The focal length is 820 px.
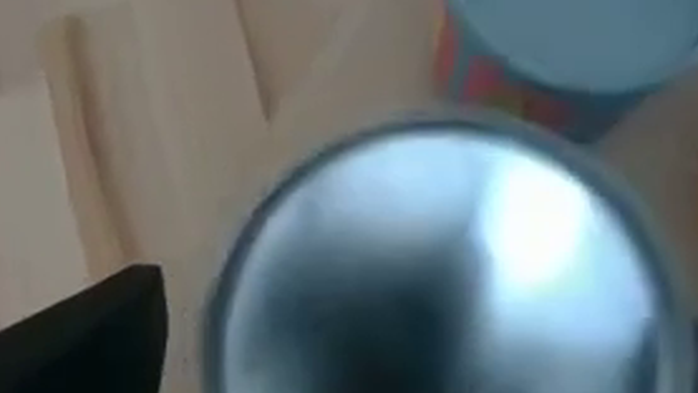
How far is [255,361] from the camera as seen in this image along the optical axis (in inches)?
4.97

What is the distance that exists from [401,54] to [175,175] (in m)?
0.176

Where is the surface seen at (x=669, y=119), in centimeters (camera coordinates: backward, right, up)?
(-22.0, 8.9, 2.1)

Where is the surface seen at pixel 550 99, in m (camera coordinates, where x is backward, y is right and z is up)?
(-0.169, 0.043, 0.020)

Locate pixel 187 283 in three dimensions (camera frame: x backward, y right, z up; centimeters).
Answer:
(-36.5, -7.1, -3.8)

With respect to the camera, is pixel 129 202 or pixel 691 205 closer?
pixel 691 205

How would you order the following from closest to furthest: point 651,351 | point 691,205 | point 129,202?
point 651,351
point 691,205
point 129,202

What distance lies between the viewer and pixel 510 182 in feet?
0.417

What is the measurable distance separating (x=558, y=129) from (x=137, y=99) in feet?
0.790

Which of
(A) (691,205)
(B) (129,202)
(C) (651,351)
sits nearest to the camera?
(C) (651,351)

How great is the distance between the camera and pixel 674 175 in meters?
0.217

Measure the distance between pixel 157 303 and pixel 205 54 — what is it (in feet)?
0.955

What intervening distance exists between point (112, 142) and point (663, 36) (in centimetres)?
27.4

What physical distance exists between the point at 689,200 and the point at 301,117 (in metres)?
0.108

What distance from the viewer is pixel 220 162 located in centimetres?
37.3

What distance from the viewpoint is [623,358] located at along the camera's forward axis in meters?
0.122

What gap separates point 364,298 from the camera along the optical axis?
0.126 metres

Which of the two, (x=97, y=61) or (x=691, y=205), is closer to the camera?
(x=691, y=205)

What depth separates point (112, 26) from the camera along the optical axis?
15.15 inches

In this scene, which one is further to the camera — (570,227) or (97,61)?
(97,61)

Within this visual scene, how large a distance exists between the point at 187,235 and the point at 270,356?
25.0cm

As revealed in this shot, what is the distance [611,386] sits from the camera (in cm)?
12.2

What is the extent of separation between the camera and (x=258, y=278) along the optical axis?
0.422ft
